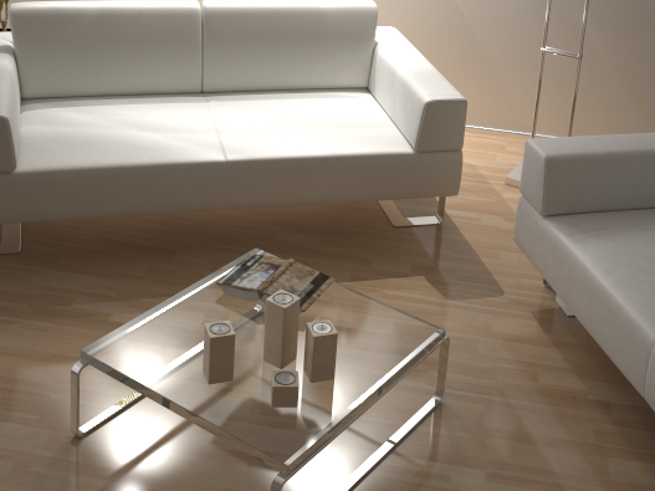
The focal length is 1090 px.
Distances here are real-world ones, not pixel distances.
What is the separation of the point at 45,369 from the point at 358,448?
3.13 feet

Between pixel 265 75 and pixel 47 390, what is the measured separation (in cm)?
159

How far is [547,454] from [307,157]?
130 centimetres

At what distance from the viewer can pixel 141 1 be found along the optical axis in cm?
420

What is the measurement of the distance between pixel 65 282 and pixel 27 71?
33.9 inches

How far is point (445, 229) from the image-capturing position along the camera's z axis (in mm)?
4299

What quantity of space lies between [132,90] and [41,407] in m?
1.43

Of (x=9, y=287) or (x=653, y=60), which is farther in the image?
(x=653, y=60)

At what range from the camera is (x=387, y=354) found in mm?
3110

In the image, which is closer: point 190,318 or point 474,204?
point 190,318

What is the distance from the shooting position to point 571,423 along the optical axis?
131 inches

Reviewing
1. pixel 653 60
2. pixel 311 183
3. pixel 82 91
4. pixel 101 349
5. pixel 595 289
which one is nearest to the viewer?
pixel 101 349

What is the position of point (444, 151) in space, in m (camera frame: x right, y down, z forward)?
(0.43, -0.34, 4.03)

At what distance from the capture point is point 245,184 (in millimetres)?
3879

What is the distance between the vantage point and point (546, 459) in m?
3.18

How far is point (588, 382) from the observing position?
3.49 m

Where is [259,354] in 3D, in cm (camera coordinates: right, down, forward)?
(-18, 28, 307)

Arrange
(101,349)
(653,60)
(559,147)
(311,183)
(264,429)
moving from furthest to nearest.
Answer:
(653,60) → (311,183) → (559,147) → (101,349) → (264,429)

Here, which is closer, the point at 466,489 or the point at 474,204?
the point at 466,489

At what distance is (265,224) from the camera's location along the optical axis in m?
4.25

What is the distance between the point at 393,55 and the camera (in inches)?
170

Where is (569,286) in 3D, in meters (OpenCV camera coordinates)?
(0.74, 0.12, 3.44)

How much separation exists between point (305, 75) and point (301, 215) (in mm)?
562
